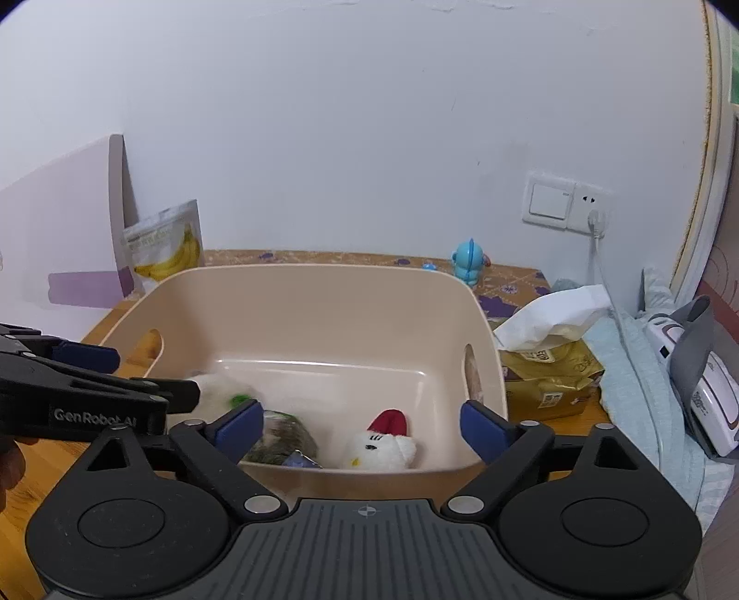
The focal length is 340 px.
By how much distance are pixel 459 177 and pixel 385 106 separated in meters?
0.17

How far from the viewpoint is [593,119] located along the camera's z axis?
15.80 inches

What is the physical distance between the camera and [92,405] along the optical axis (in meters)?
0.09

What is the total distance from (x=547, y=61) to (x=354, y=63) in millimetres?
306

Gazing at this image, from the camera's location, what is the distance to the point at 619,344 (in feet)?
1.23

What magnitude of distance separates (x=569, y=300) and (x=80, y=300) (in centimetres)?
97.0

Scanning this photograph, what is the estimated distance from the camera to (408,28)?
377 millimetres

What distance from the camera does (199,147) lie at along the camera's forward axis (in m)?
0.53

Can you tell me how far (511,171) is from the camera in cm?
48.9

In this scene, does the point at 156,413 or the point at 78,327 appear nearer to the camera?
the point at 156,413

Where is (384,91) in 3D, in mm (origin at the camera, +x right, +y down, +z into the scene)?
(28, -360, 446)

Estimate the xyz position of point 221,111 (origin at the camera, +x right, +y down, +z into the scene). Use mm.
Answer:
(-253, -374, 485)

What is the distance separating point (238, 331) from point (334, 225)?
1.005 ft

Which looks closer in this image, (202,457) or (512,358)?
(202,457)

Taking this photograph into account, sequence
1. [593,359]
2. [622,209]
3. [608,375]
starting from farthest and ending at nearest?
[622,209] → [608,375] → [593,359]

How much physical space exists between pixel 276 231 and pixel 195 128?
26.5cm

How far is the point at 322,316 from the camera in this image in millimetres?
342

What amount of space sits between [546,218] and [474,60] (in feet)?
0.95

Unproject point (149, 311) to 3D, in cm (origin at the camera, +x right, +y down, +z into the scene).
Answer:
(-20.6, -1.2, 28.2)

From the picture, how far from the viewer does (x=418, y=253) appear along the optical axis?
599 mm

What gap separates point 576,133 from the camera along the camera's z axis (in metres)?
0.42

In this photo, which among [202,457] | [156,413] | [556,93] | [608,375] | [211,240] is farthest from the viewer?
[211,240]

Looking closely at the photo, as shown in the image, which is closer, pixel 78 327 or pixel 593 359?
pixel 593 359
